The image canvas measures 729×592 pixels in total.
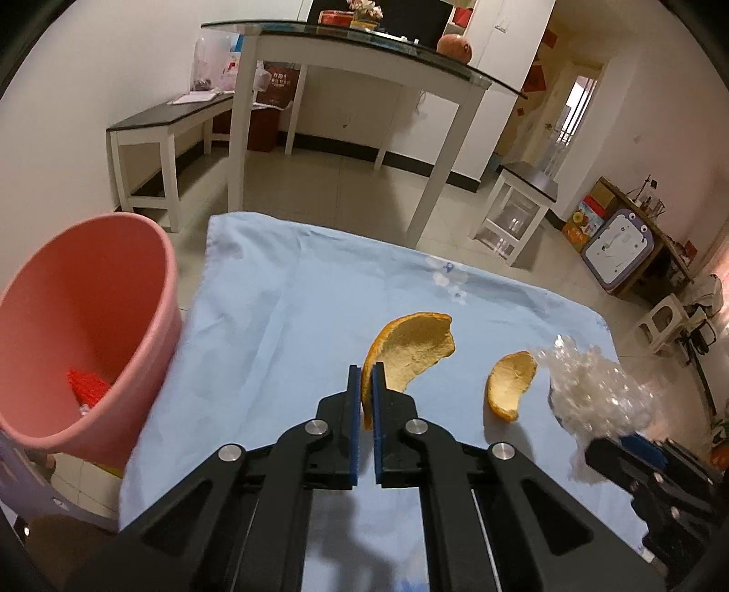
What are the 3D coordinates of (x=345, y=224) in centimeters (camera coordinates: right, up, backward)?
(-9.0, 33.2, -119.7)

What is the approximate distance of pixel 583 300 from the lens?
1446 millimetres

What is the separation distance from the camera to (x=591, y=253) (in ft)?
6.091

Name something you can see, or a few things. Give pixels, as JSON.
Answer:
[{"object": "pink bucket", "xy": [69, 328]}]

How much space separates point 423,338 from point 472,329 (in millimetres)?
120

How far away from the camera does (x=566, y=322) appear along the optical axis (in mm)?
295

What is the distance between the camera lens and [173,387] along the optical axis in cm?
13.4

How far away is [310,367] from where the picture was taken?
0.183 m

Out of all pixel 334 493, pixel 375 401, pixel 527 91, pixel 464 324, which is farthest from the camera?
pixel 527 91

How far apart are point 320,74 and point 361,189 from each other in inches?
33.59

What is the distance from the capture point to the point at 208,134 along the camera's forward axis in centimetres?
131.2

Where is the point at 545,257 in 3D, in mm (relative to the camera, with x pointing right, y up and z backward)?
(1248, 299, -1642)

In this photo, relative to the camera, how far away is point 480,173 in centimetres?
188.0

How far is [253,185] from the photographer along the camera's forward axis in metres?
1.243

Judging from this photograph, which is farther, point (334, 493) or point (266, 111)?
point (266, 111)

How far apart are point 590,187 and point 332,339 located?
2.911 m

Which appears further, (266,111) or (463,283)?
(266,111)

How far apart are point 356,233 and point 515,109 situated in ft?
9.381
